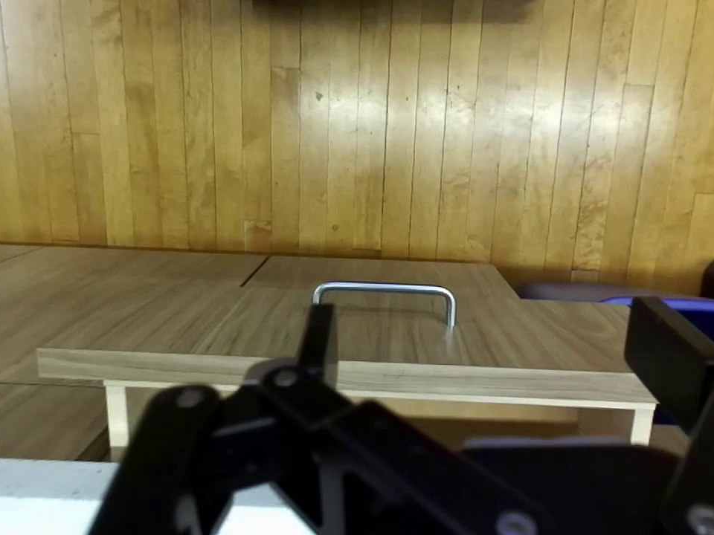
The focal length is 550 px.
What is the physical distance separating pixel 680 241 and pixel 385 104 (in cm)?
67.9

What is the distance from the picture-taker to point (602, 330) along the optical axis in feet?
1.381

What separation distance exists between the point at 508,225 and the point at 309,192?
42.2cm

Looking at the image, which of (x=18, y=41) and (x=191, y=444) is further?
(x=18, y=41)

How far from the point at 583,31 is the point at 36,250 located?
113.9cm

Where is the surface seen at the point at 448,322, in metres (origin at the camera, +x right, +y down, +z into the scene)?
(0.073, 0.043, 0.428)

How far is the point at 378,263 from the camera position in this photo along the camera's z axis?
3.425 ft

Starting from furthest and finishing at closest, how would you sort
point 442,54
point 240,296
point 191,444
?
point 442,54 → point 240,296 → point 191,444

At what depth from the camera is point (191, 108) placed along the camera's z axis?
1.110m

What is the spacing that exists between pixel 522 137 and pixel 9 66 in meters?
1.032

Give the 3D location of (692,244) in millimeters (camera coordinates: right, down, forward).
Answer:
(707, -48, 1121)

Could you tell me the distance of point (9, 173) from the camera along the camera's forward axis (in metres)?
1.152

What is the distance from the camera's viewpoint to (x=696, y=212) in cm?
110.3

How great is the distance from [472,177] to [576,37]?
0.330 m

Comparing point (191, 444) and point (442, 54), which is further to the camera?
point (442, 54)

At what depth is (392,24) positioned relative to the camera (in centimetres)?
105.8

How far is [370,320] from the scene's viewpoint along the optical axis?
1.387 feet

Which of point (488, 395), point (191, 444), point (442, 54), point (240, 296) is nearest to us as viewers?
point (191, 444)

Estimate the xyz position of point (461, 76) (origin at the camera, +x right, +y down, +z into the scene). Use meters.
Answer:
(0.207, -0.378, 1.071)

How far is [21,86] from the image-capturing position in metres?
1.118

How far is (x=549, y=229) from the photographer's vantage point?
1.130 metres

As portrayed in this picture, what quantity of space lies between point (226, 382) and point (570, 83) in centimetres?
97.5
